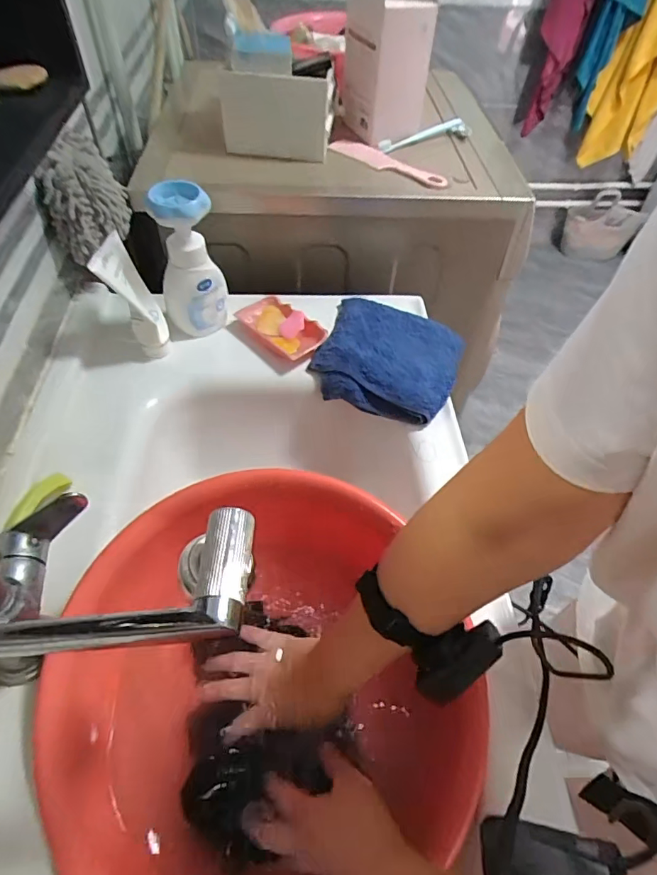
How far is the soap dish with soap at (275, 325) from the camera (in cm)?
70.7
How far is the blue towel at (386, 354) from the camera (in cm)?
68.3
